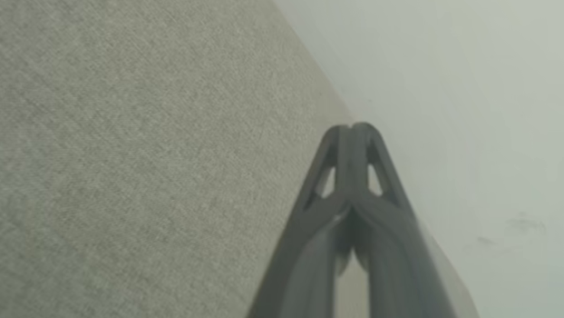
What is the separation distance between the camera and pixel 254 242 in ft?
0.836

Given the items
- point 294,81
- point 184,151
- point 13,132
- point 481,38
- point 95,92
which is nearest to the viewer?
point 13,132

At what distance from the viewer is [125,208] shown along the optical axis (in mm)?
199

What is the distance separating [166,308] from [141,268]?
0.80 inches

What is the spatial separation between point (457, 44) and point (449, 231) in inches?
16.49

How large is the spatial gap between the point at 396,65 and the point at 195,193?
19.64 inches

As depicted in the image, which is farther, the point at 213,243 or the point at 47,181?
the point at 213,243

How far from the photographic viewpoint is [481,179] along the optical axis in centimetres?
76.8

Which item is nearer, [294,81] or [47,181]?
[47,181]

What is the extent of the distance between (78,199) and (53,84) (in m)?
0.046

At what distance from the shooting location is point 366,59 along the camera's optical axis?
65.7cm

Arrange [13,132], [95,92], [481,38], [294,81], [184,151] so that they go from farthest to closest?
[481,38], [294,81], [184,151], [95,92], [13,132]

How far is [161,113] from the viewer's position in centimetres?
22.9

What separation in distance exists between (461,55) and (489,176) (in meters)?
0.259

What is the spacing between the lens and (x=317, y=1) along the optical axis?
2.015 feet

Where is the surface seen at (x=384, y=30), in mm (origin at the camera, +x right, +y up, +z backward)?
(146, 187, -620)

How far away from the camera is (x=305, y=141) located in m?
0.341

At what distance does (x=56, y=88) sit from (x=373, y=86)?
55.5 centimetres

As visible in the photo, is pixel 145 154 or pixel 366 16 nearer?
pixel 145 154

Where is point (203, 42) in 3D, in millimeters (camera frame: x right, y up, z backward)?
(-47, 71, -278)

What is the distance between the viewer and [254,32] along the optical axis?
1.091 ft

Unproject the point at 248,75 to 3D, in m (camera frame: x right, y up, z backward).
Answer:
(-0.022, 0.057, -0.307)

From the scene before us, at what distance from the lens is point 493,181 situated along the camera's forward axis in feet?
2.510
